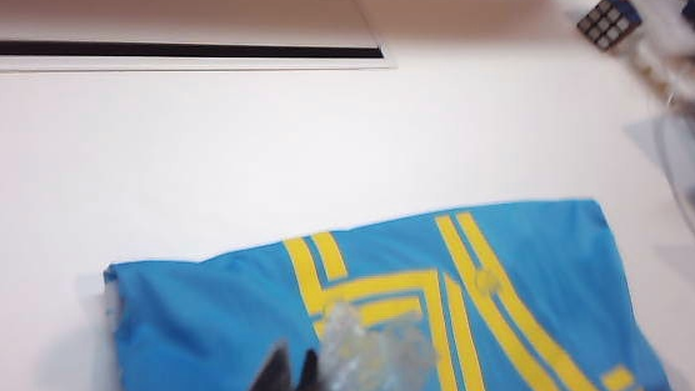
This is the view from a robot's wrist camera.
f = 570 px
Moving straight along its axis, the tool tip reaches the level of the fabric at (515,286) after 0.29 m.
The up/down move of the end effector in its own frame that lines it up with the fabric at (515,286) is 0.25 m down.
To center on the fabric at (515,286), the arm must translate right.
